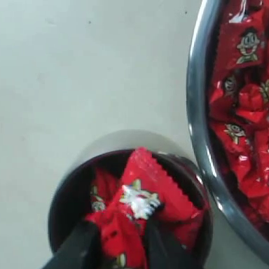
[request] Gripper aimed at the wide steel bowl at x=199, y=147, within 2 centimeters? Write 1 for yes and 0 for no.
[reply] 0
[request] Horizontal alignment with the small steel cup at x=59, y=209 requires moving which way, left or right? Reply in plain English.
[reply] Should be left.
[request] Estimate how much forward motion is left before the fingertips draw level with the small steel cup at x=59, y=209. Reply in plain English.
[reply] Looks like 2.9 centimeters.
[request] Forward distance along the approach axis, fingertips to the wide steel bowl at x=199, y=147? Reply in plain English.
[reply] About 6.3 centimeters, forward only.
